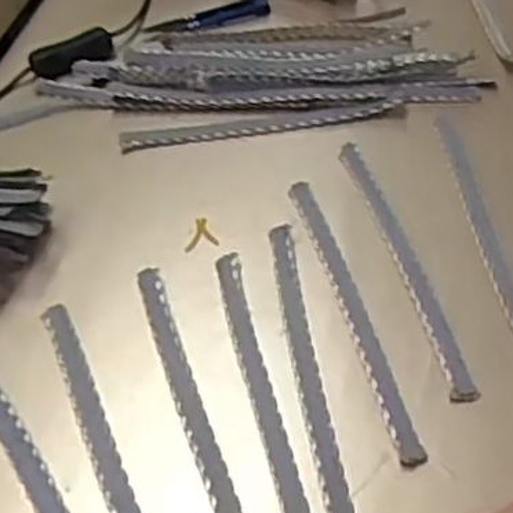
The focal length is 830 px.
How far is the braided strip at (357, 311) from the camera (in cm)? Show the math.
Endpoints: (298, 182), (416, 466)
Physical size ≈ 16.6 cm
Size in the image = sqrt((416 - 298)^2 + (466 - 182)^2) = 308 px
Depth = focal length * physical size / size in the image = 830 * 16.6 / 308 = 44.7 cm
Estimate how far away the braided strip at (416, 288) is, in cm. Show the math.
Endpoints: (348, 143), (469, 402)
Physical size ≈ 16.3 cm
Size in the image = sqrt((469 - 348)^2 + (402 - 143)^2) = 286 px
Depth = focal length * physical size / size in the image = 830 * 16.3 / 286 = 47.3 cm
